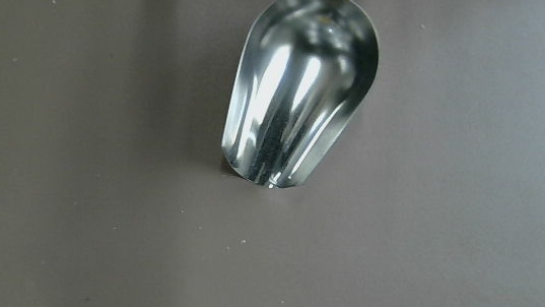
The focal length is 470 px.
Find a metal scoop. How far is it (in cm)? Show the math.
Location: (309, 60)
Edge pixels: (248, 37), (376, 71)
Span in the image = √((376 - 248)² + (71 - 37)²) = 132 px
Actual span ≈ 9.6 cm
Depth = focal length · actual span / span in the image = 470 · 9.6 / 132 = 34.2 cm
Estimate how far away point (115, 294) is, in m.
0.361
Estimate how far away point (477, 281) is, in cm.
36.3
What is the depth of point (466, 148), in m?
0.373
